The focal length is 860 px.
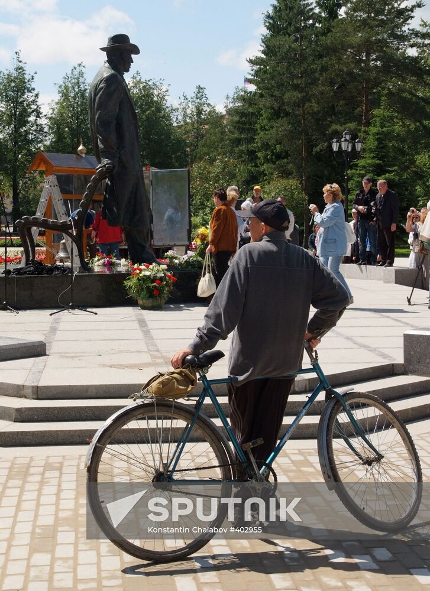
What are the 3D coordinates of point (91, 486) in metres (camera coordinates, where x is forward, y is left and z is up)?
(3.95, 0.57, -0.88)

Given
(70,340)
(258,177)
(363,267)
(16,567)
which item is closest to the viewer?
(16,567)

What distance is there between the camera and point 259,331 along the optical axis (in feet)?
14.0

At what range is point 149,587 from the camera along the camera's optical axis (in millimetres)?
3789

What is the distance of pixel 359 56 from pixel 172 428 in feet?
153

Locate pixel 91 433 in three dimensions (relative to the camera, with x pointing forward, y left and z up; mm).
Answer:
(6371, 918, -1025)

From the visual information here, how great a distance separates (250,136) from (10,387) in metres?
58.3

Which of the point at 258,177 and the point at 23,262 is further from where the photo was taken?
the point at 258,177

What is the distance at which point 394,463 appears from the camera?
4.57 metres

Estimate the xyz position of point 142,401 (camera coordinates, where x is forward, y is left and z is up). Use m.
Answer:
(4.06, 0.34, -0.50)

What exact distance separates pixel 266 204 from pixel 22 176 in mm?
64399

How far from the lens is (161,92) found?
3009 inches

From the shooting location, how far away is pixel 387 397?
7.38 m

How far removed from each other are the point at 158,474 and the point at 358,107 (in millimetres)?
47544

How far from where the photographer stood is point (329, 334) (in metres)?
10.2

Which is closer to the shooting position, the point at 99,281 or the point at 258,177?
the point at 99,281

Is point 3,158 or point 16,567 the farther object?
point 3,158

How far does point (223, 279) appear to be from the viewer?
4.32 m

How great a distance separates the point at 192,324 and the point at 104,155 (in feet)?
13.2

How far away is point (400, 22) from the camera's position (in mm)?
46406

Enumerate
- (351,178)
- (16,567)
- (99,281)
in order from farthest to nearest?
1. (351,178)
2. (99,281)
3. (16,567)

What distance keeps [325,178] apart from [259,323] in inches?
2002

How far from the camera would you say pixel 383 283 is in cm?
1873
